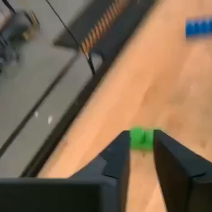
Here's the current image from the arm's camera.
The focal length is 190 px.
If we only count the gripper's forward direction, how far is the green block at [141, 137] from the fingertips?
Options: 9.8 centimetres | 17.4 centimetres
17.4 centimetres
